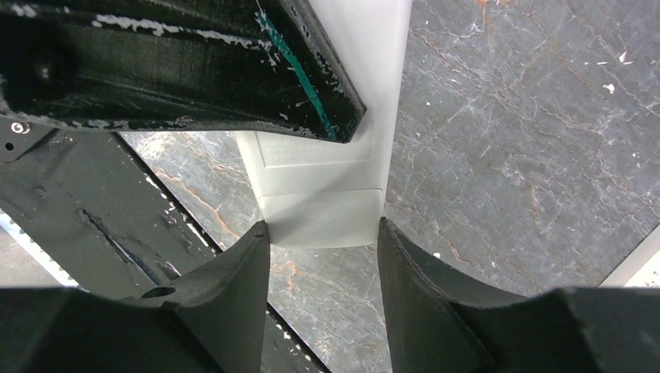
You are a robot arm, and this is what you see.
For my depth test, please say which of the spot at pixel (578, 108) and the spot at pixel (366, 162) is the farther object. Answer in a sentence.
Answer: It's the spot at pixel (578, 108).
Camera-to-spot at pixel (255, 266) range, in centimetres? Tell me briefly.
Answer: Maybe 9.0 cm.
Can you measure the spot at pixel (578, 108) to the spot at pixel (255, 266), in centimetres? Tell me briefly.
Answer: Somewhere around 31.5 cm.
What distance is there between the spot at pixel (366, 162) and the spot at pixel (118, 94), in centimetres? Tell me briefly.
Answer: Roughly 7.6 cm.
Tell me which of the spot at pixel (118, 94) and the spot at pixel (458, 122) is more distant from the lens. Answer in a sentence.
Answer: It's the spot at pixel (458, 122).
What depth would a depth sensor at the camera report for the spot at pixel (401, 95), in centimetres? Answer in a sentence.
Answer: It's about 27.6 cm away.
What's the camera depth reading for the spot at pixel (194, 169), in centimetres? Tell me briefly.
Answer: About 28.2 cm.
